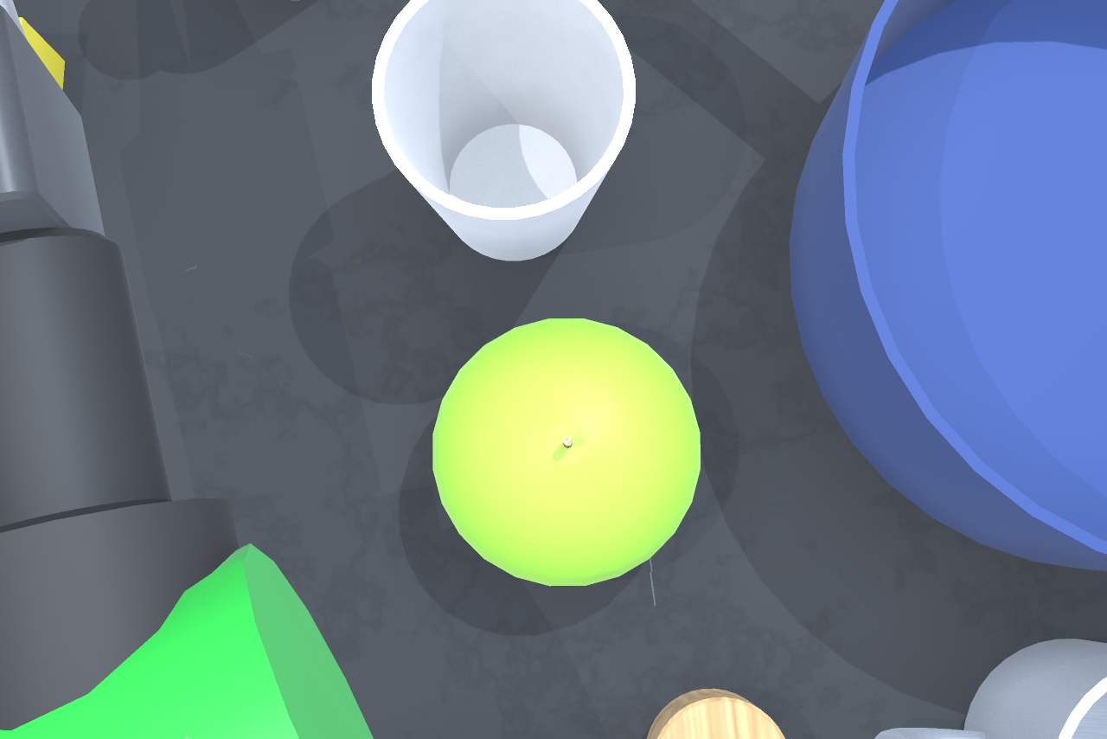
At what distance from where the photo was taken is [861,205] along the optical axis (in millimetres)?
528

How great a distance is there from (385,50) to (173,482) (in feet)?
0.562

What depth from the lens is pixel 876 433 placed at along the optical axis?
479mm

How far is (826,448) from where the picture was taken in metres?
0.524

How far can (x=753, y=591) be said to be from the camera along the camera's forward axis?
519 mm

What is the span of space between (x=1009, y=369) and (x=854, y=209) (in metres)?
0.133

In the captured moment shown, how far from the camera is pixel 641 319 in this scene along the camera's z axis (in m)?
0.528

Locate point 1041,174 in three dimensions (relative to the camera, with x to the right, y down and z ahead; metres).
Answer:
(0.154, -0.062, 0.530)

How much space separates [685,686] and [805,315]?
0.120 metres

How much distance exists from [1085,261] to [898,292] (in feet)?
0.197

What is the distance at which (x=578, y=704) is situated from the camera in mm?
515

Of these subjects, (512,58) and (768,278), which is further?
(768,278)

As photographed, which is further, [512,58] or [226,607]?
[512,58]

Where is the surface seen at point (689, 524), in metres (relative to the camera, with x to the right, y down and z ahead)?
(0.042, 0.048, 0.521)

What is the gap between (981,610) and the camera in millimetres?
518

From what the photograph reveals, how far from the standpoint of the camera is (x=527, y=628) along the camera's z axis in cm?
51.7

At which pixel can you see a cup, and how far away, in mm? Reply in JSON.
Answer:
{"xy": [504, 114], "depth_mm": 522}

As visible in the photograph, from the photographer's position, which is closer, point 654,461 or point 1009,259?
point 654,461
